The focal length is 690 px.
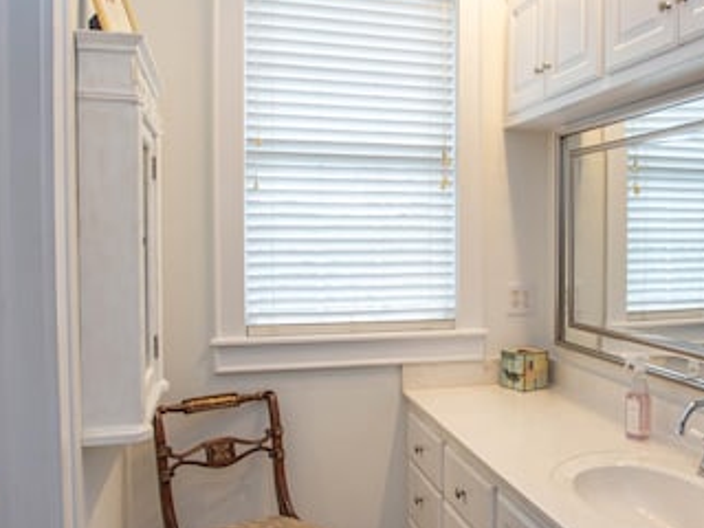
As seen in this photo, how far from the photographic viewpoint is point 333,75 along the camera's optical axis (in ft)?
8.50

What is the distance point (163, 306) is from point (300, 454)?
71 cm

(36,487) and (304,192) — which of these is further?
(304,192)

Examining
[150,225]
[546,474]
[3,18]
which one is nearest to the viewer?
[3,18]

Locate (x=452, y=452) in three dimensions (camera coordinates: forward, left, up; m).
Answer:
(2.10, -0.31, -0.58)

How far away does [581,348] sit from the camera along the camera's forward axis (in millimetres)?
2377

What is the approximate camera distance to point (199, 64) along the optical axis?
2.51 m

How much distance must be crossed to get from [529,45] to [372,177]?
2.42 ft

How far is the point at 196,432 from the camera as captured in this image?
2.54 m

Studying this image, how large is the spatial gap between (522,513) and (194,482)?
1.33 metres

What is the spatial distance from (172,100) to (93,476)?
4.20ft

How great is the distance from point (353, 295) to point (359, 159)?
51 cm

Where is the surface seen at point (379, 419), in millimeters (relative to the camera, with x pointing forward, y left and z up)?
(2627, -114, -584)

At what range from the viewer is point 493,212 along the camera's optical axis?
2657mm

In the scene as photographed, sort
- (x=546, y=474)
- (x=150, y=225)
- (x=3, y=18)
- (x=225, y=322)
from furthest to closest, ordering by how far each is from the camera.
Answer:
1. (x=225, y=322)
2. (x=150, y=225)
3. (x=546, y=474)
4. (x=3, y=18)

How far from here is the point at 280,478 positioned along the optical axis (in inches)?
96.8

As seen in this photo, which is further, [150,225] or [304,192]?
[304,192]

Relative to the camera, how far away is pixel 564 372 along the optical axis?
98.7 inches

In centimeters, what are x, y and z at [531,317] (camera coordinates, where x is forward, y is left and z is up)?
(269, -72, -22)

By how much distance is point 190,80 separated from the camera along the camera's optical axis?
98.5 inches

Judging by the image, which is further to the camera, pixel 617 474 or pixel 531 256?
pixel 531 256

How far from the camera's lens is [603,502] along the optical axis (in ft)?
5.60

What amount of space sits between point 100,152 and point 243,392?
1.20 meters
